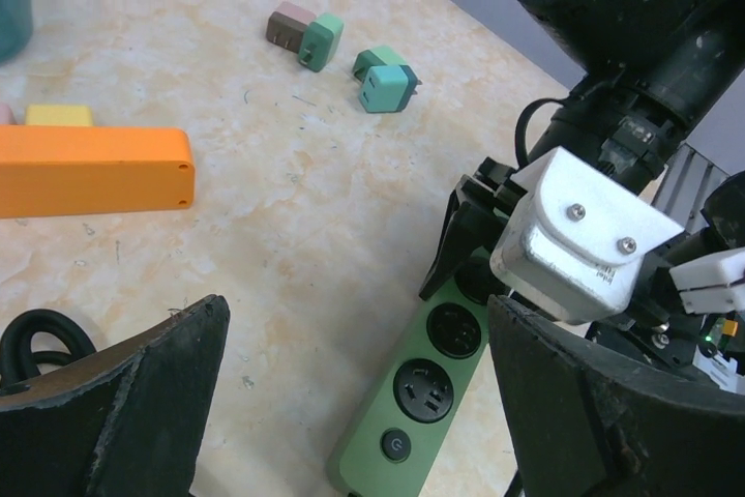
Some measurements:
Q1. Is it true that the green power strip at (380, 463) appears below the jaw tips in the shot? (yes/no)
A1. Yes.

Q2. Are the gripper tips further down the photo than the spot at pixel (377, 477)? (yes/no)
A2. No.

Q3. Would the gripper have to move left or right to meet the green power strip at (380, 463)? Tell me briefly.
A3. To grasp the green power strip at (380, 463), the jaws have to slide right.

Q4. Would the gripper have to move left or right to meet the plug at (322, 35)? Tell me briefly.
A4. To grasp the plug at (322, 35), the jaws have to slide left.

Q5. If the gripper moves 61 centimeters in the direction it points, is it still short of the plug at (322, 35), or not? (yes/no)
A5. No

